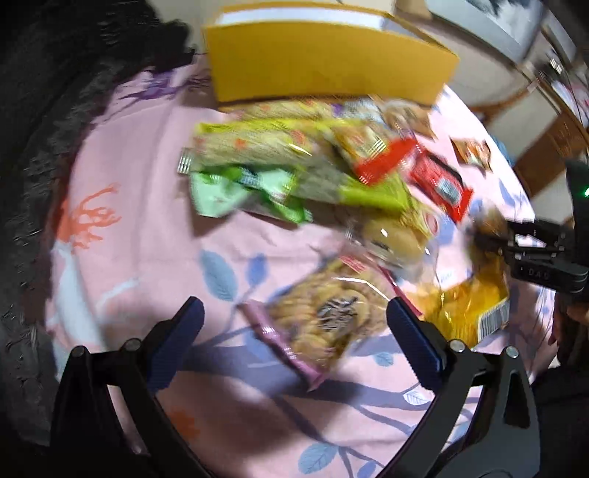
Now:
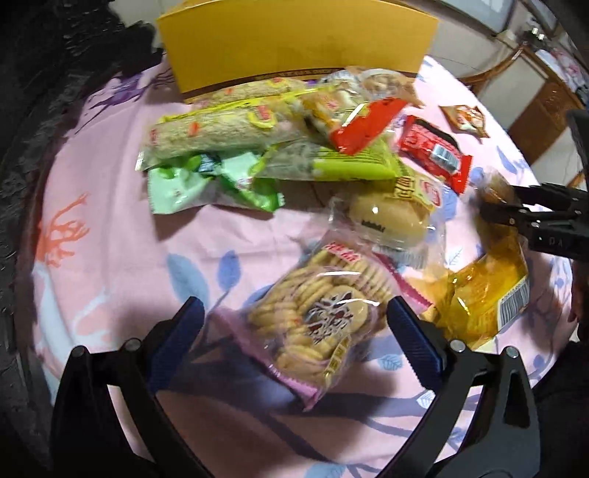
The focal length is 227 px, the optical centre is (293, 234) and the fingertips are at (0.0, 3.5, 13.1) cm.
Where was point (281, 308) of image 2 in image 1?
[300, 303]
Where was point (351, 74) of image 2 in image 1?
[374, 103]
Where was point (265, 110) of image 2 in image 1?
[299, 134]
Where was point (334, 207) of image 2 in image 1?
[350, 226]
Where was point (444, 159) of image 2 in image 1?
[447, 192]
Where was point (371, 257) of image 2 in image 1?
[376, 269]
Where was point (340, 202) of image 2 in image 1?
[355, 223]
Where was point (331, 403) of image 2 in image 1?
[331, 389]
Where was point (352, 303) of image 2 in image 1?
[357, 304]
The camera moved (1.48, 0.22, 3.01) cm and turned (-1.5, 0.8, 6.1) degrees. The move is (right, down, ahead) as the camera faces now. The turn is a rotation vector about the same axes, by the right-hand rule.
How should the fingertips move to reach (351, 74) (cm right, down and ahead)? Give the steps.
Match in image 1: (374, 103)
Lens distortion: too large to triangulate
Depth: about 20.8 cm
Right of the camera: about 6.7 cm
Down from the camera: about -18.6 cm
From the fingertips = (right, down, depth) - fingertips = (6.7, -18.6, 20.8) - (0.0, 3.5, 13.1) = (6.7, -22.1, 7.7) cm
Would the fingertips close on that exact spot? no
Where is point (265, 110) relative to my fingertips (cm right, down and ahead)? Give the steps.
Match in image 1: (299, 134)
Lens distortion: too large to triangulate
Depth: about 14.3 cm
Right of the camera: about -2.0 cm
Down from the camera: about -8.9 cm
From the fingertips = (right, down, depth) - fingertips = (-2.0, -8.9, 14.3) - (0.0, 3.5, 13.1) = (-2.0, -12.4, 1.2) cm
Would the fingertips close on that exact spot? no
